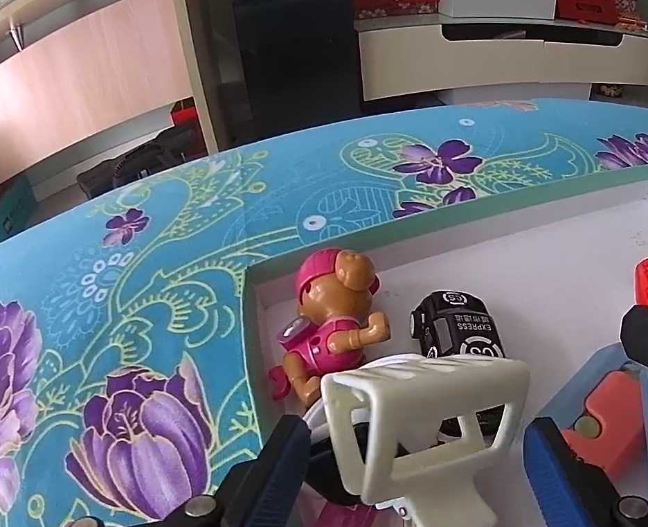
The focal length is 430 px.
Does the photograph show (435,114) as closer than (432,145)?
No

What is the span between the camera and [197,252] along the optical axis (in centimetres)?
27.3

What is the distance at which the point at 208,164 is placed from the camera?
0.35 meters

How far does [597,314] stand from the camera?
7.17 inches

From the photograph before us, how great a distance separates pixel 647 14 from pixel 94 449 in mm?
2383

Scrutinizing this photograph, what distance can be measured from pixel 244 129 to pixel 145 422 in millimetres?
1372

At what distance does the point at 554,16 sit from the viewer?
1.19 metres

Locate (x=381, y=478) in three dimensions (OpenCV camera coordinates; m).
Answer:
(0.013, 0.053, 0.095)

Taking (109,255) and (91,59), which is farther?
(91,59)

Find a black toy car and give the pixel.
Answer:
[461, 327]

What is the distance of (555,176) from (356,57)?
1003mm

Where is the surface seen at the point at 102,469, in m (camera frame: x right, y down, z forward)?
(-0.116, 0.096, 0.174)

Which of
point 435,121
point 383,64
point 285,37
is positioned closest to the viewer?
point 435,121

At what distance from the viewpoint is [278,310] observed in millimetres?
222

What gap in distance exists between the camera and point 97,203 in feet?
1.16

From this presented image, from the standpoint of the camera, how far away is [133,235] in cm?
30.0

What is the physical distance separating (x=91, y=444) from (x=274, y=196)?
0.658 ft

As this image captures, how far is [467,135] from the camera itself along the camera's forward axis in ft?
1.08
